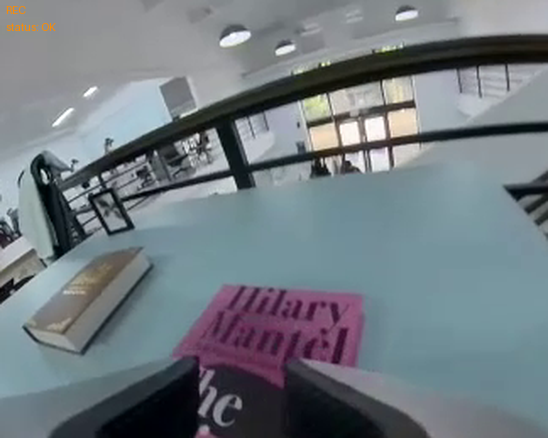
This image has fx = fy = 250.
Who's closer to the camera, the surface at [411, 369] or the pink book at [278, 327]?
The nearer to the camera, of the surface at [411, 369] and the pink book at [278, 327], is the surface at [411, 369].

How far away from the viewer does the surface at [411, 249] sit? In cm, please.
The surface at [411, 249] appears at a camera distance of 31 centimeters.

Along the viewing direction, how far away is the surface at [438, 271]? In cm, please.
The range from the camera to the surface at [438, 271] is 26 centimeters.

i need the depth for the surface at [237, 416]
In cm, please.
The range from the camera to the surface at [237, 416] is 15 centimeters.

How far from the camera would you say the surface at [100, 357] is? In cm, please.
The depth of the surface at [100, 357] is 26 centimeters.

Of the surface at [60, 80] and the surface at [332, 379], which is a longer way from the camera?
Of the surface at [60, 80] and the surface at [332, 379], the one sitting further away is the surface at [60, 80].

